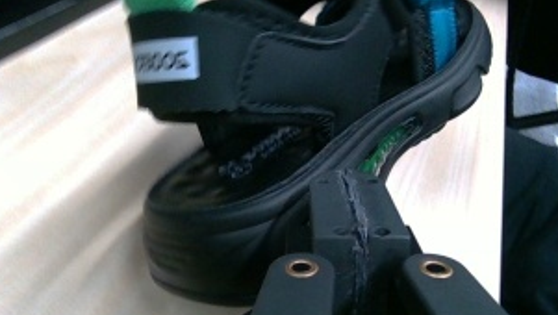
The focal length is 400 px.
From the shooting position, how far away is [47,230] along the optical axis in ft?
0.509

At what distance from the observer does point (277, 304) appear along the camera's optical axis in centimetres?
6.1

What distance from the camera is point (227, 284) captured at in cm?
10.6

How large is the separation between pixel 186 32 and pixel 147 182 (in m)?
0.088

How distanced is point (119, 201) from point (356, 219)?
0.118 m

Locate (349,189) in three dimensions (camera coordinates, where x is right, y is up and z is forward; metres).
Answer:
(0.017, -0.008, 0.097)

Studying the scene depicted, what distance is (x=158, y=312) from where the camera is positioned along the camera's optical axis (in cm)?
14.4

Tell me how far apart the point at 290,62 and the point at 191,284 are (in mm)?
70

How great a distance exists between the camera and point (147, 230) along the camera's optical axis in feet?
0.404

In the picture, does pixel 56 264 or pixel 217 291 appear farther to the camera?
pixel 56 264

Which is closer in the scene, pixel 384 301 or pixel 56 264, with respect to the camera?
pixel 384 301

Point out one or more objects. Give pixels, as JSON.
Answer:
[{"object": "sandal", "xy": [314, 130]}]

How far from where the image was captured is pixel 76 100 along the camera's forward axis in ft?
0.652

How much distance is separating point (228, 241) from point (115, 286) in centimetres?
7.0

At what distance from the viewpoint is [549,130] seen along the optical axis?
4.832 ft

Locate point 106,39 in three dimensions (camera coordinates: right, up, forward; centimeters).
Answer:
(-9.5, 6.5, 23.2)

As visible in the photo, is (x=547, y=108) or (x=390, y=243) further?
(x=547, y=108)

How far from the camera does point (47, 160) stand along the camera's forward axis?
0.175 metres
